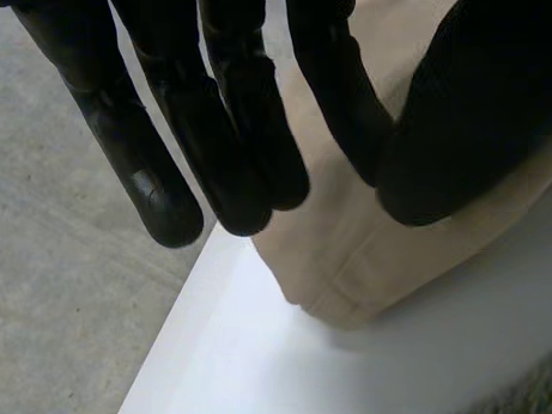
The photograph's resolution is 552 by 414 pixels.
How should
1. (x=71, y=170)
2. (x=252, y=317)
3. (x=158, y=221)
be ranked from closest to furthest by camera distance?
(x=158, y=221), (x=252, y=317), (x=71, y=170)

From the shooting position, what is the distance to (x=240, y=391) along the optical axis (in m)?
0.253

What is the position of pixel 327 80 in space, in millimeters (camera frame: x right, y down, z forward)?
(17, -41, 155)

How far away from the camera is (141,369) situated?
506 millimetres

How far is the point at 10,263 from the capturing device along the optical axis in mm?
484

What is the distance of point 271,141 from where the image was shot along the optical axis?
5.65 inches

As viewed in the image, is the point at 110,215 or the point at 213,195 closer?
the point at 213,195

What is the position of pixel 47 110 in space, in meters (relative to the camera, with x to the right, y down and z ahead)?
(-0.257, -0.108, 0.546)

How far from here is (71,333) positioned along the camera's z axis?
1.610 feet

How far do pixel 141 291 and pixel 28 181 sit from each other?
168 mm

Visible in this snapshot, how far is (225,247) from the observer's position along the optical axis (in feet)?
1.594

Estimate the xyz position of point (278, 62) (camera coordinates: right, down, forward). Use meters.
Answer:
(0.004, -0.219, 0.731)

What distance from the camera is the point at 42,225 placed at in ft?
1.669

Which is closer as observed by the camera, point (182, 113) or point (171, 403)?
point (182, 113)

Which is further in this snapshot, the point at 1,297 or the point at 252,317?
the point at 1,297

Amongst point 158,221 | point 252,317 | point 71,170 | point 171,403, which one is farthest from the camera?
point 71,170

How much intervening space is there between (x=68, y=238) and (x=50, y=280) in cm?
4.8

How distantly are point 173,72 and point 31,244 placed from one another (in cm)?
43.4

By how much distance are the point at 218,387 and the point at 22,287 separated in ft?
0.979

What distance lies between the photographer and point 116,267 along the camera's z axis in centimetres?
53.2

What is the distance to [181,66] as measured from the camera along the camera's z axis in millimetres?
136

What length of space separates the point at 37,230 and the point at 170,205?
0.442 m

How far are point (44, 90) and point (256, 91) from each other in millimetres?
489
